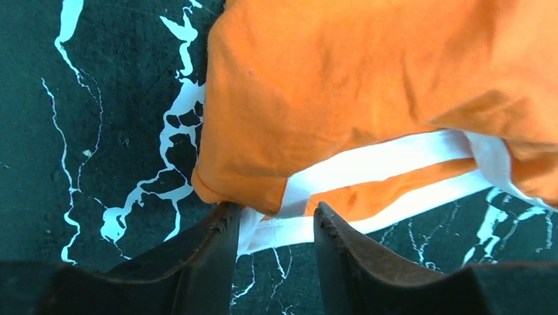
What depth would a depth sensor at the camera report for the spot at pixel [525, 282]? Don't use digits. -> three centimetres
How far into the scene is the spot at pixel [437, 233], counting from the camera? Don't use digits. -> twenty centimetres
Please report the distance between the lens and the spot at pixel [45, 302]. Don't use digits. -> three centimetres
